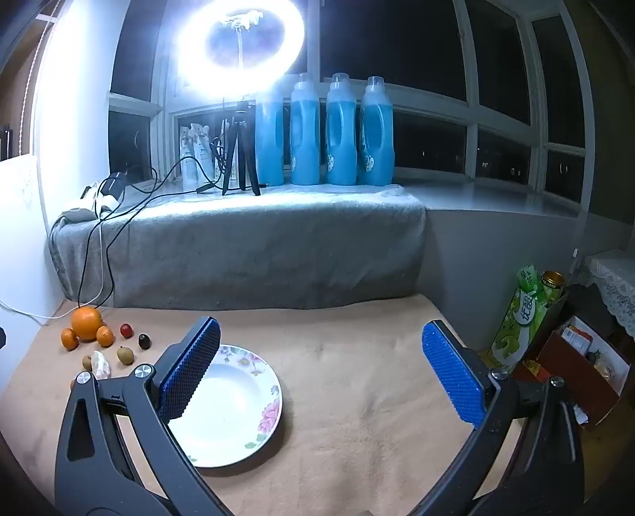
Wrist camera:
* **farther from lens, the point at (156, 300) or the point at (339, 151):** The point at (339, 151)
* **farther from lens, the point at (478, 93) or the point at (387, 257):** The point at (478, 93)
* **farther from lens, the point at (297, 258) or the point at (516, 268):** The point at (516, 268)
